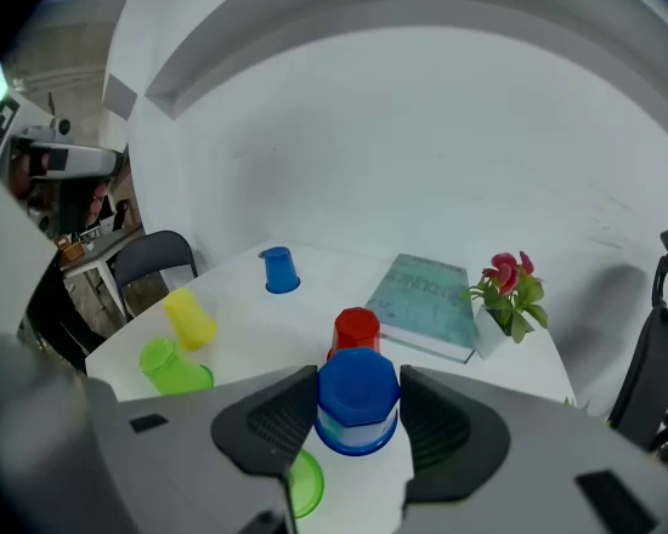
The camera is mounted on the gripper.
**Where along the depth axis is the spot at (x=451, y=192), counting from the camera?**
about 0.329 m

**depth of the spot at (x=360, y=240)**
about 0.486 m

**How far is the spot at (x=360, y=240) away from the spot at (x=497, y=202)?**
about 0.339 m

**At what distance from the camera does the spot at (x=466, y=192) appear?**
about 0.313 m

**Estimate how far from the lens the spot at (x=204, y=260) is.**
about 1.009 m

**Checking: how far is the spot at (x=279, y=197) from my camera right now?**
about 0.551 m

